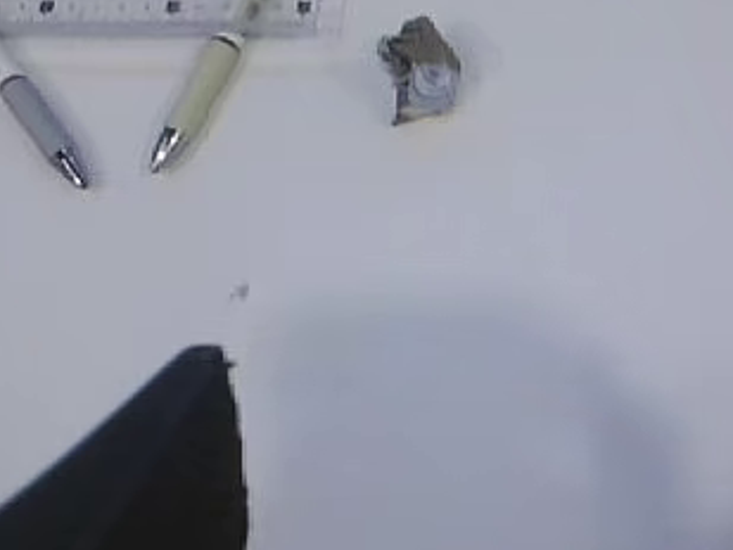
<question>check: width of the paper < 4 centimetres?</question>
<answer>yes</answer>
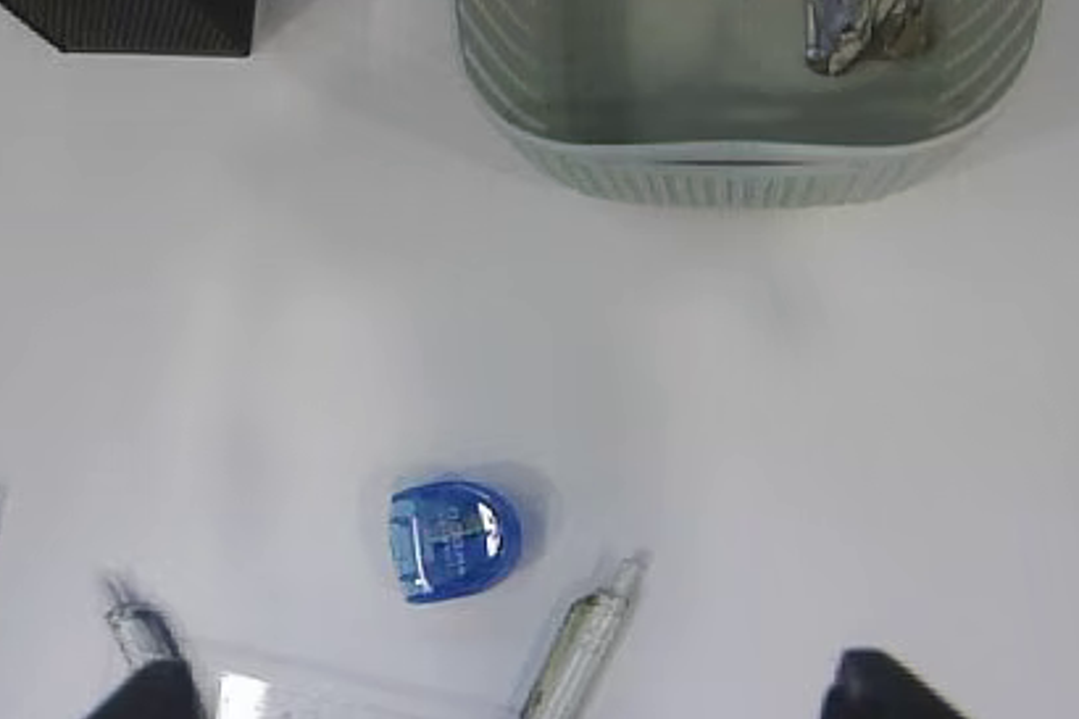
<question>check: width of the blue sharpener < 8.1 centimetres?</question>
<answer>yes</answer>
